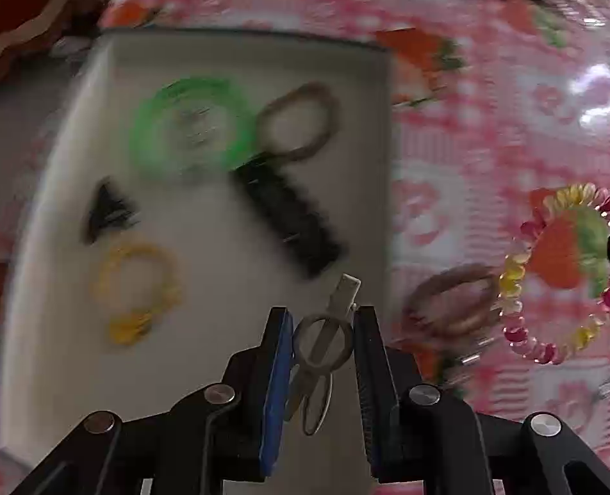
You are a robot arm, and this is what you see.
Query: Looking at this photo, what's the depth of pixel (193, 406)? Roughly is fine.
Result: 3 in
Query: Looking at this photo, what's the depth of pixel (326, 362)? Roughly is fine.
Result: 5 in
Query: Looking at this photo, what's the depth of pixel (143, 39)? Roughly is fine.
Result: 9 in
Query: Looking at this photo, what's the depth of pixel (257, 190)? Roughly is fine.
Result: 9 in
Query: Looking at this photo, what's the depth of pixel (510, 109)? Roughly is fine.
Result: 10 in
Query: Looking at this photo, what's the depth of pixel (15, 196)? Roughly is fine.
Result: 9 in
